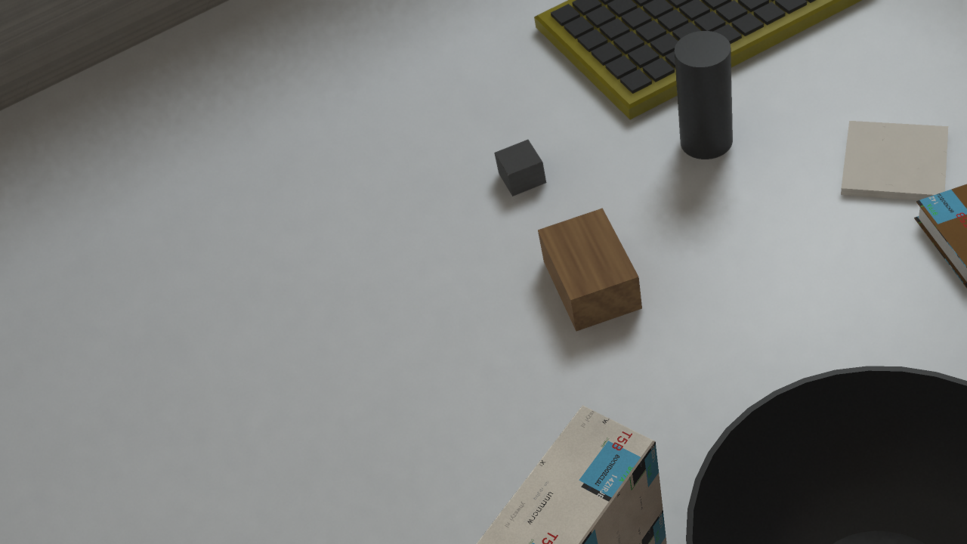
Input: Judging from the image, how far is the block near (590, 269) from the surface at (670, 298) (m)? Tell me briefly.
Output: Estimated: 0.055 m.
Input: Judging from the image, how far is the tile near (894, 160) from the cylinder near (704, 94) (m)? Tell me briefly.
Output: Estimated: 0.131 m.
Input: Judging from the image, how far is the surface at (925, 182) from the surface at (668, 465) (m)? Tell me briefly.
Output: Estimated: 0.259 m.
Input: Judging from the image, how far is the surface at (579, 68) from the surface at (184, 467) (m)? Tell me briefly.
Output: Estimated: 0.400 m.
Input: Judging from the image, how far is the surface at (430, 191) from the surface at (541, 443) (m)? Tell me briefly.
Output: Estimated: 0.224 m.
